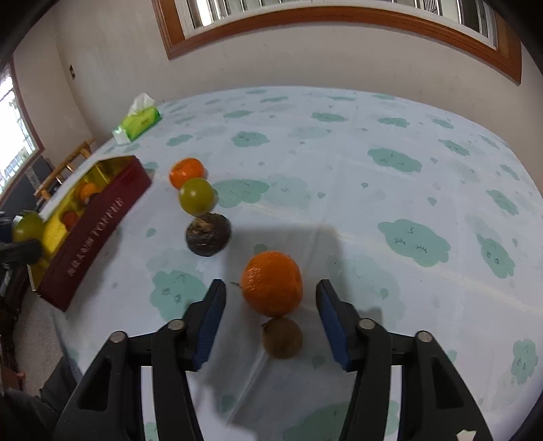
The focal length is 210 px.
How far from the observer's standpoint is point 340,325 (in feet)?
0.256

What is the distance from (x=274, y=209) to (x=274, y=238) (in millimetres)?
33

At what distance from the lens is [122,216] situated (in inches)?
8.83

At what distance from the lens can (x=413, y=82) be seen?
0.417 metres

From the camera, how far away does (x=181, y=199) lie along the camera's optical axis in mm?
185

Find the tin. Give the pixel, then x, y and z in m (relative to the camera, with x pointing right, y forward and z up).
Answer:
[92,234], at (-0.215, 0.184, -0.004)

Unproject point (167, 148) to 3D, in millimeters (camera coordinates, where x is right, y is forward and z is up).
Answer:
(-190, 334, 153)

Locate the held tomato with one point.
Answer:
[28,227]

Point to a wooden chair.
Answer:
(64, 163)

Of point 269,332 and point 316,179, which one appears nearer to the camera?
point 269,332

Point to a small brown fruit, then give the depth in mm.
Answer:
(282,338), 101 mm

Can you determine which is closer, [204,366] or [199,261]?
[204,366]

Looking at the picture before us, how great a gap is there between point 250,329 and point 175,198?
174 mm

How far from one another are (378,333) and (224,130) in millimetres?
360

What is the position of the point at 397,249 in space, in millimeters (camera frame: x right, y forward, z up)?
(100, 142, -15)

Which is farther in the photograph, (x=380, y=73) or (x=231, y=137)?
(x=380, y=73)

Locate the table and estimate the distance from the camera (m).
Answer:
(373, 190), 0.185 m

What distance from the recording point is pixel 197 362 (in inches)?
2.38

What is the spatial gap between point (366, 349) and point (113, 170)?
420 mm

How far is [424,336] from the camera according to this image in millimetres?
61

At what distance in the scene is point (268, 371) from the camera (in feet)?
0.349

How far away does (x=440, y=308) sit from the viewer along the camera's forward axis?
4.14 inches
